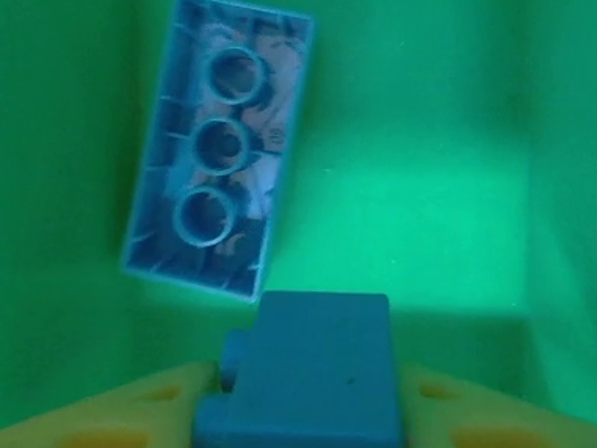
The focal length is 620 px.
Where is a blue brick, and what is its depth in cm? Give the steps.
Pixel: (309, 384)
Edges: (196, 411), (401, 411)
Size in the image = 401 - 196 = 205 px
Physical size ≈ 2.4 cm
Depth = focal length * physical size / size in the image = 620 * 2.4 / 205 = 7.3 cm
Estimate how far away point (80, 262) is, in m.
0.124
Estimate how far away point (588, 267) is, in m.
0.115
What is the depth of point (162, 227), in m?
0.142
